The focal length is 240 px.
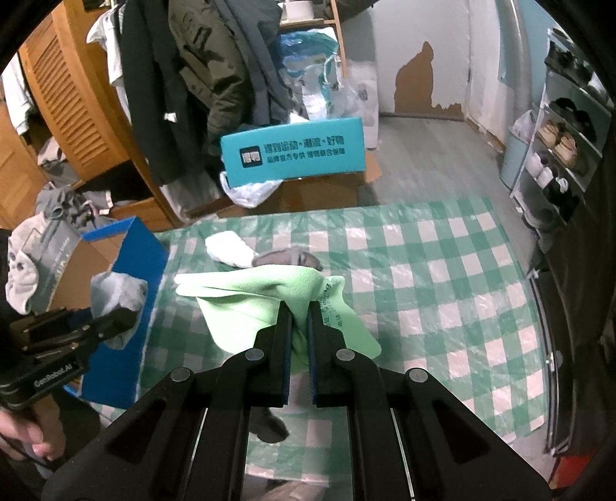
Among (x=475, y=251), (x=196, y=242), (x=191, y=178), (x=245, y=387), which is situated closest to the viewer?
(x=245, y=387)

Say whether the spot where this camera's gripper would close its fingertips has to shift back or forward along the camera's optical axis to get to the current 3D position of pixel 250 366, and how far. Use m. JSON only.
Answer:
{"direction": "back", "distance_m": 0.058}

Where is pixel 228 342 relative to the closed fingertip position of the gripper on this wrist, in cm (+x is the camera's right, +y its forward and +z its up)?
(-5.1, 2.8, -3.0)

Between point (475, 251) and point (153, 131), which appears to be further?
point (153, 131)

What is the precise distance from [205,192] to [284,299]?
910mm

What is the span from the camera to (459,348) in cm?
23.7

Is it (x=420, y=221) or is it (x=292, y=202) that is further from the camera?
(x=292, y=202)

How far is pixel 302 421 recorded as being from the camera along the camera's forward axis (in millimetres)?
225

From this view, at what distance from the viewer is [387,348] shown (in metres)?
0.27

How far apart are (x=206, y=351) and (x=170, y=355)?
59 mm

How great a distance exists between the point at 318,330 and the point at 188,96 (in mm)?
680

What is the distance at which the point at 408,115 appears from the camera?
135.9 centimetres

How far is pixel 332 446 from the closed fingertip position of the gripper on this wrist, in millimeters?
200

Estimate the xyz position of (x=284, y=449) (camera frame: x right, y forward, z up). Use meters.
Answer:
(-0.016, 0.203, -0.232)

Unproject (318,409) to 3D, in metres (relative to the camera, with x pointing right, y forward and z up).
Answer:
(0.024, 0.233, -0.189)

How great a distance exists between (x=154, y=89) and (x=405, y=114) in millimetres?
1551

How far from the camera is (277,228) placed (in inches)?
15.65

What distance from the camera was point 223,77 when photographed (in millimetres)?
413

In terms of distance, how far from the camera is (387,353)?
0.869 ft

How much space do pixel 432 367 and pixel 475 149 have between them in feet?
4.74

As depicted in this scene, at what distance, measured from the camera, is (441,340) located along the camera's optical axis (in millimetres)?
253

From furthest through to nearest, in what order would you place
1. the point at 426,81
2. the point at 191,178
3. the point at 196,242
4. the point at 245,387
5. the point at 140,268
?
the point at 426,81, the point at 191,178, the point at 196,242, the point at 140,268, the point at 245,387

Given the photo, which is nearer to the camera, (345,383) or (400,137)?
(345,383)

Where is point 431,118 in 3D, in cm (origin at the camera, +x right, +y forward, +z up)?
(95.4, 131.8, 93.1)

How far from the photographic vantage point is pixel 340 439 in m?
0.20

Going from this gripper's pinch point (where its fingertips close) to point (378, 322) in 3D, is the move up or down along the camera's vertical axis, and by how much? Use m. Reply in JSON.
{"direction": "down", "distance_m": 0.061}

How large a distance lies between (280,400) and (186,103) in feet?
2.26
